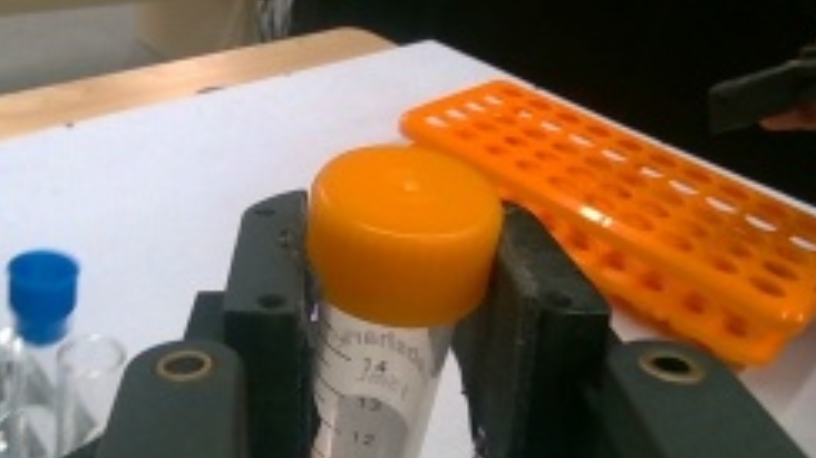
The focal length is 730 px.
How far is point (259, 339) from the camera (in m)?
0.080
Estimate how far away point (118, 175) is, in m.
0.443
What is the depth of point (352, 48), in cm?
73.5
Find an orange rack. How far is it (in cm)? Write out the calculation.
Location: (703, 252)
Edge pixels: (417, 111), (815, 310)
Apparent size = √((815 - 417)² + (310 - 111)²) = 445 px
Real size ≈ 23.8 cm
Distance from the camera = focal length × real size / apparent size = 730 × 23.8 / 445 = 39.0 cm
